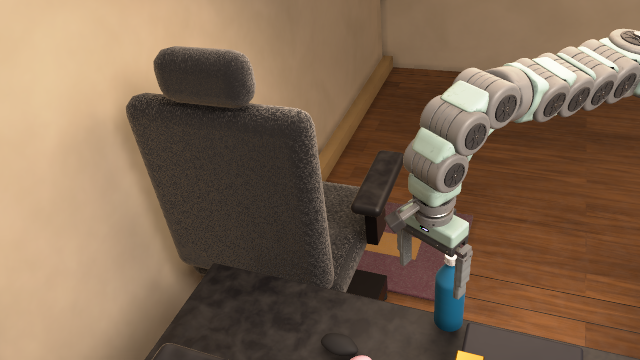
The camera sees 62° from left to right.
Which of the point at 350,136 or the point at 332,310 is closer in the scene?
the point at 332,310

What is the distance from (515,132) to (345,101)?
103.6 cm

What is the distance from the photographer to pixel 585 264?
2311mm

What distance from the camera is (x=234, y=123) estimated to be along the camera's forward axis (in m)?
1.287

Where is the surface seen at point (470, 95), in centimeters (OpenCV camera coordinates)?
(22.1, -12.4, 78.5)

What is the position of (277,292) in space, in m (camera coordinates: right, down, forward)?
(-0.110, 0.290, 1.382)

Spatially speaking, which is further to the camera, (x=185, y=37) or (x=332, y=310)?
(x=185, y=37)

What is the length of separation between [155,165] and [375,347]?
0.764 m

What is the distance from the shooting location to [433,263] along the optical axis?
93.81 inches

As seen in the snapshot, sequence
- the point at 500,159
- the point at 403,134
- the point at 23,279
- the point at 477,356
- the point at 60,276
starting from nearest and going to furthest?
the point at 477,356 → the point at 23,279 → the point at 60,276 → the point at 500,159 → the point at 403,134

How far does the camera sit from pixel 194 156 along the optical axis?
55.12 inches

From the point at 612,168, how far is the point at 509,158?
0.512m

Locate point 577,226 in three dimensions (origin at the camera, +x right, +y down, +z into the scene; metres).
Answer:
(1.201, 0.217, 2.497)

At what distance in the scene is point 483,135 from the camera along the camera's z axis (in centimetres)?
79.2

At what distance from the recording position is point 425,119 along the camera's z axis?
2.663 feet

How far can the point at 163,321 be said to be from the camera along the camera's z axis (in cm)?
187.6

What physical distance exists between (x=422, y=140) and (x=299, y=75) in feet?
6.299

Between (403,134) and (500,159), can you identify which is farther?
(403,134)

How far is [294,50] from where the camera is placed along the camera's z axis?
2561 millimetres

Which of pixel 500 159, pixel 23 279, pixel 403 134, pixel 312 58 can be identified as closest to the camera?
pixel 23 279

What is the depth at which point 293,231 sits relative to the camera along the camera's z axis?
143.6 centimetres

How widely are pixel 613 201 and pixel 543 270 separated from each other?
0.620 m

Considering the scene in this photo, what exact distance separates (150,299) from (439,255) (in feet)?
4.177
